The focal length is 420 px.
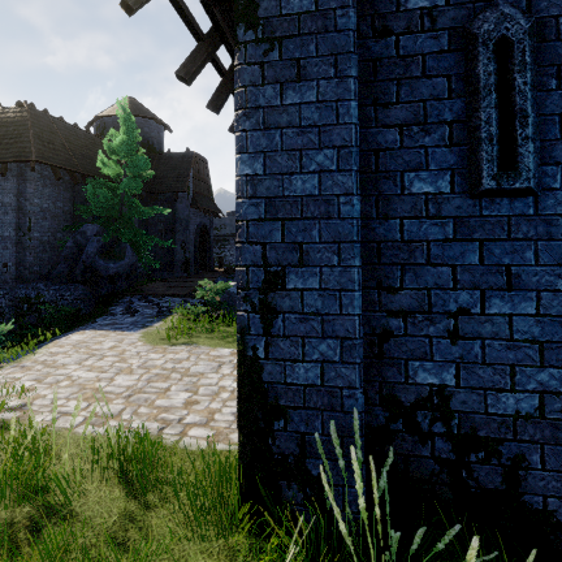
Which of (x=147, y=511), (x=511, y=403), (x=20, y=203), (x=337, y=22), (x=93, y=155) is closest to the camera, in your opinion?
(x=337, y=22)

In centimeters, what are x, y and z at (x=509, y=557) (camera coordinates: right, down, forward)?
(156, 190, 340)

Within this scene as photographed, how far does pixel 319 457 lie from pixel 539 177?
271cm

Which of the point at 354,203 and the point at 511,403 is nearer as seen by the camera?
the point at 354,203

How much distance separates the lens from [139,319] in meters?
12.8

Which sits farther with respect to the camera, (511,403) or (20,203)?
(20,203)

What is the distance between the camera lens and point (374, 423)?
3632mm

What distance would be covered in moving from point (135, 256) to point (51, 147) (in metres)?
6.59

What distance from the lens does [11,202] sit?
54.3ft

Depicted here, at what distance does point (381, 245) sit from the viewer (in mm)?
3485

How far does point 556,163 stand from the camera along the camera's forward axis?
3283 millimetres

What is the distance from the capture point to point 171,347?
9388 mm

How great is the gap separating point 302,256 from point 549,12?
8.61 ft

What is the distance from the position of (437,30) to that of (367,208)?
1521mm

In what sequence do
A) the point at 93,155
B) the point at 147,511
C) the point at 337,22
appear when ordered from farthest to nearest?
the point at 93,155
the point at 147,511
the point at 337,22

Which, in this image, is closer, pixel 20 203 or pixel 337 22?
pixel 337 22

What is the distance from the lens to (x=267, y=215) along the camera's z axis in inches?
132

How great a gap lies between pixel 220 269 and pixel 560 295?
32307mm

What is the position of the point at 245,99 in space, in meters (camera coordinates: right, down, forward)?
(-0.30, -1.51, 3.28)

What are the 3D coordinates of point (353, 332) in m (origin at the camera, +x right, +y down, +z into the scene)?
(0.54, 0.37, 3.37)

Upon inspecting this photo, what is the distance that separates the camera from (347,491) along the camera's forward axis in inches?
137

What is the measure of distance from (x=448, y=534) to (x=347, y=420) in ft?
3.17

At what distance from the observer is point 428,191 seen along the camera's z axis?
340 cm
